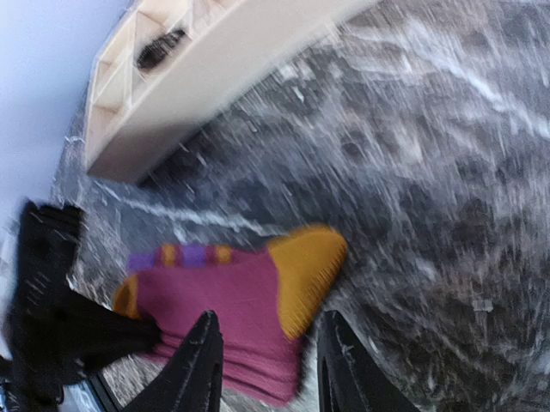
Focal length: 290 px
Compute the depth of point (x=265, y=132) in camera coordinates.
Roughly 171 millimeters
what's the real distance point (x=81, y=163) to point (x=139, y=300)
Roughly 289 millimeters
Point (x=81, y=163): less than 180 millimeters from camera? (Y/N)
N
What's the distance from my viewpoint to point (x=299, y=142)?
Roughly 156 millimeters
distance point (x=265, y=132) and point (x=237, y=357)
Roughly 128 millimeters
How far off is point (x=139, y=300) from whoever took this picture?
Roughly 190 millimeters
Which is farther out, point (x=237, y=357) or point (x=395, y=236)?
Point (x=237, y=357)
